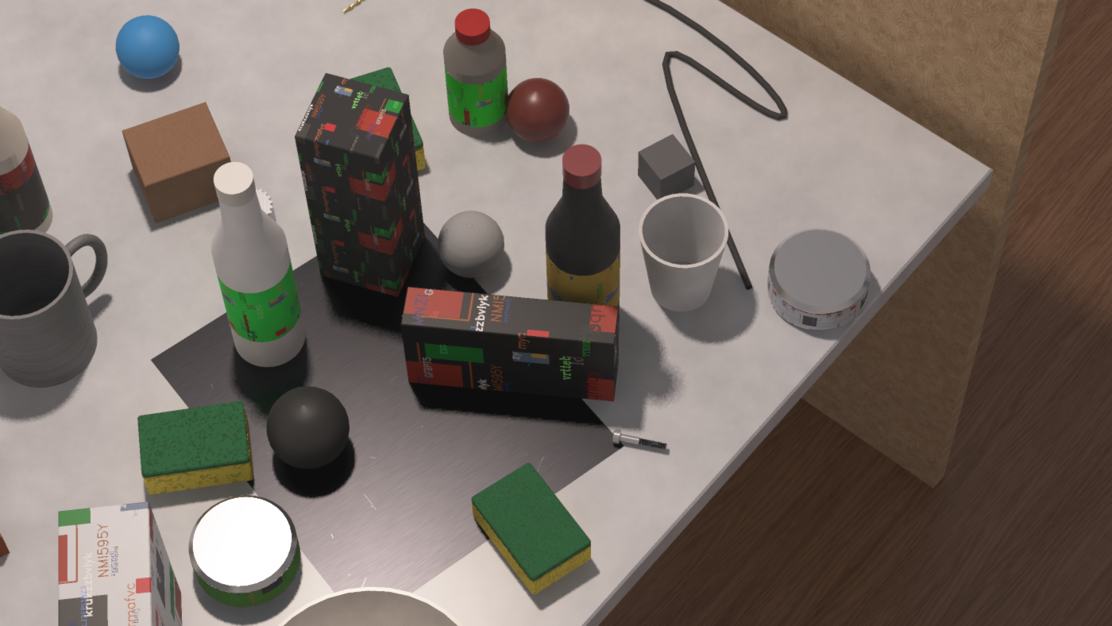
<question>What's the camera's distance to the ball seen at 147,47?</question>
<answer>6.9 ft</answer>
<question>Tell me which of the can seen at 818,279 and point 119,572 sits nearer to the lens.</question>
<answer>point 119,572</answer>
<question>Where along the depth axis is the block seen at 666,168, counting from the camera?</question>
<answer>6.7 ft</answer>
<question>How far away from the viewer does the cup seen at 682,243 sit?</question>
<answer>6.6 ft</answer>
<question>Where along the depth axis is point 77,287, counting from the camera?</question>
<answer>6.3 ft</answer>
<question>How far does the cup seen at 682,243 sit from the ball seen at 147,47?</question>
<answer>1.7 ft</answer>
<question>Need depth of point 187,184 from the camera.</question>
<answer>6.6 ft</answer>
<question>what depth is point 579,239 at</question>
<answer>6.1 ft</answer>
